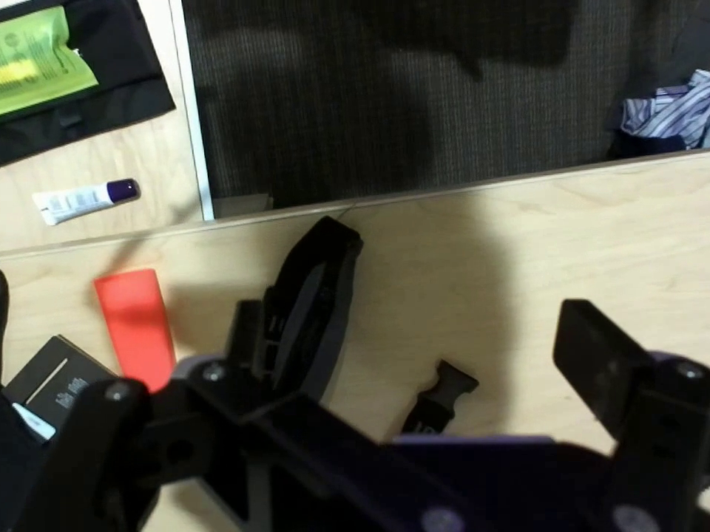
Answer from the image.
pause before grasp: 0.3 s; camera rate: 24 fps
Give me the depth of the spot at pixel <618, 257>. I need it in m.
0.431
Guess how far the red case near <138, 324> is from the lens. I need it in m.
0.383
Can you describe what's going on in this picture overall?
A dark gripper is held above a pale wooden surface with several small items scattered on it, some of them black and one bright red. Beyond the wood there is a dark, textured area, with a bit of striped fabric off to the right.
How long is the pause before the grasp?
0.3 seconds
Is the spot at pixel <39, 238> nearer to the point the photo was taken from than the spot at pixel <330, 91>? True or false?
true
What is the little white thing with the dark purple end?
It looks like a small tube with a dark purple cap.
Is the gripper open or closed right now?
The gripper is open, with a wide gap between its two fingers.
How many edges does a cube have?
A cube has twelve edges.
